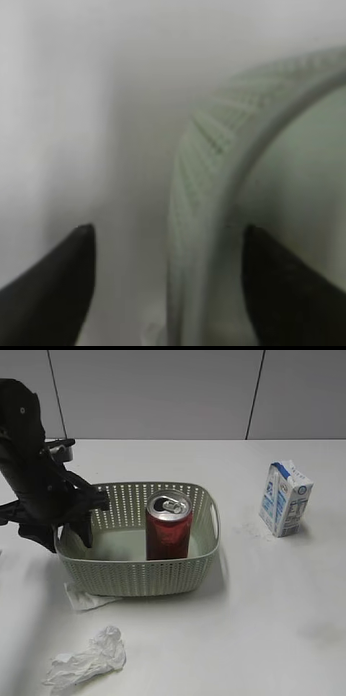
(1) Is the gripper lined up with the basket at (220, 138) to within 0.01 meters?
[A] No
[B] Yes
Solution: A
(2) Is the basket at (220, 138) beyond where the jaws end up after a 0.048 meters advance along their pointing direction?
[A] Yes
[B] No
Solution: B
